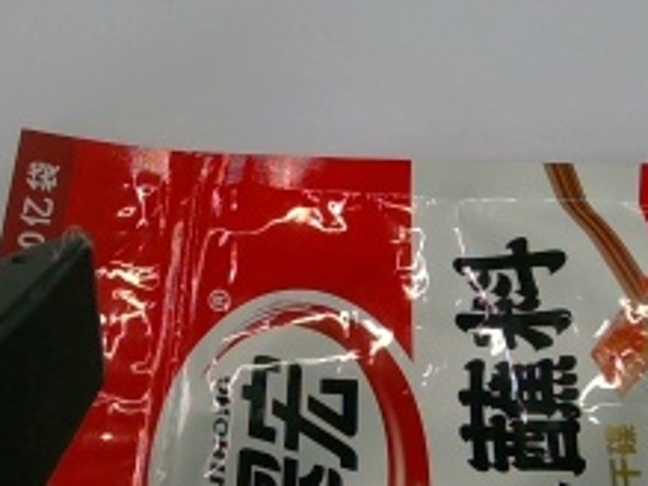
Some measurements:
the spot at pixel (486,472) depth value (m): 0.145
the spot at pixel (445,274) depth value (m): 0.162
the spot at pixel (427,419) depth value (m): 0.149
the spot at pixel (241,348) depth value (m): 0.155
the spot at pixel (28,342) depth value (m): 0.074
the spot at pixel (374,324) depth value (m): 0.158
